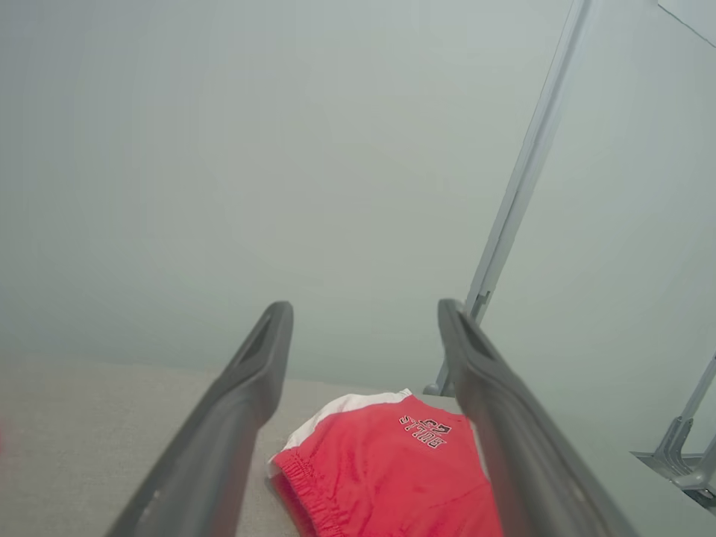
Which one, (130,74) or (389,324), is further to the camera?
(389,324)

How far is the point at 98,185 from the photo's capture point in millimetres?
603

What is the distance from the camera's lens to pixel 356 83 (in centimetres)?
66.5

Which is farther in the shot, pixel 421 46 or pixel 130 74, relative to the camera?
pixel 421 46

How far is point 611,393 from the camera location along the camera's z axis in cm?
102.4

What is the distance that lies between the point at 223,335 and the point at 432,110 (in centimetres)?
59.5

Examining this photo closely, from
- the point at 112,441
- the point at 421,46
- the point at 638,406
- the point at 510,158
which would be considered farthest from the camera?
the point at 638,406

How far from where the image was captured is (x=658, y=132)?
83.1cm

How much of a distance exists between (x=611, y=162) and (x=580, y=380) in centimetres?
58.4

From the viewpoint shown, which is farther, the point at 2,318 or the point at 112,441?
the point at 2,318

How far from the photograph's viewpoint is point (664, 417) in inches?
43.67

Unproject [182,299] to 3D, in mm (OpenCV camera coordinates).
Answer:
(-322, 57, 681)

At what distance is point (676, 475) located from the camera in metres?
1.03

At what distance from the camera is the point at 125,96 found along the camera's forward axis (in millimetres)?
583

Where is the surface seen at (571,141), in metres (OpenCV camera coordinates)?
(0.469, -0.280, 0.793)

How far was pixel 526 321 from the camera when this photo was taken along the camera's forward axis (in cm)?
89.8

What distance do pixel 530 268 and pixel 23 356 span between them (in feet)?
2.99

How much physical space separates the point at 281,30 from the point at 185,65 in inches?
6.46

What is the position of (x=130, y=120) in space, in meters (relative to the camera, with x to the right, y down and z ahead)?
(-0.359, -0.234, 0.593)

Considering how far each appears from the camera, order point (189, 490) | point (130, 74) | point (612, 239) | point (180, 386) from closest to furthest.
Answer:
point (189, 490)
point (180, 386)
point (130, 74)
point (612, 239)

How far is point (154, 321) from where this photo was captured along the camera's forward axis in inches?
26.71

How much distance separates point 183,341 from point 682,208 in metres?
1.23

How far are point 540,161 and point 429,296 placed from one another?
381 mm
